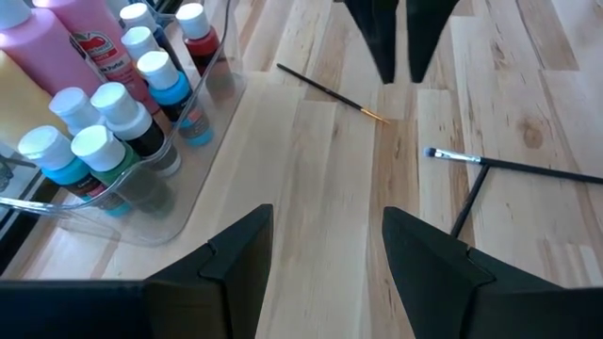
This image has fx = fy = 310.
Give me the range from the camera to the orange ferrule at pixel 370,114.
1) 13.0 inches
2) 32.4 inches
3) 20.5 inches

1)

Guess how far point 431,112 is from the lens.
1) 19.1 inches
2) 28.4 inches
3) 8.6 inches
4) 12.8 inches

4)

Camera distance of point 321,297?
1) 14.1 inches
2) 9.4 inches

2)

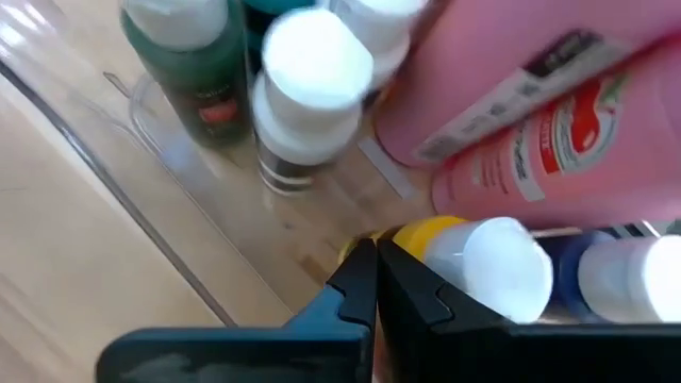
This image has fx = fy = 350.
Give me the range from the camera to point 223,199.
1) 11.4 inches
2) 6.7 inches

2)

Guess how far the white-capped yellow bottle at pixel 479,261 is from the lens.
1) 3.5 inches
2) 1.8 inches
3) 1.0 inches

1)

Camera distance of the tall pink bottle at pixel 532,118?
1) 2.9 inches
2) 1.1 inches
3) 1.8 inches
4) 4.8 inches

4)

